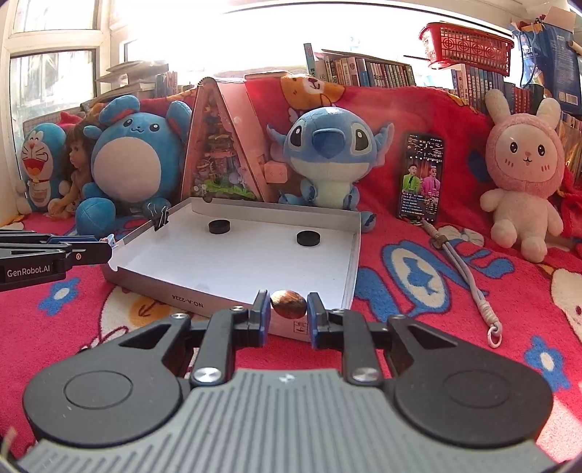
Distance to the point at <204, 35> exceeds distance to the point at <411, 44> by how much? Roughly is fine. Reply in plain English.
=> 0.15 m, approximately.
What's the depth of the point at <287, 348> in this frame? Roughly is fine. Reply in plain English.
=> Maybe 0.22 m.
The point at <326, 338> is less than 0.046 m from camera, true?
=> No.
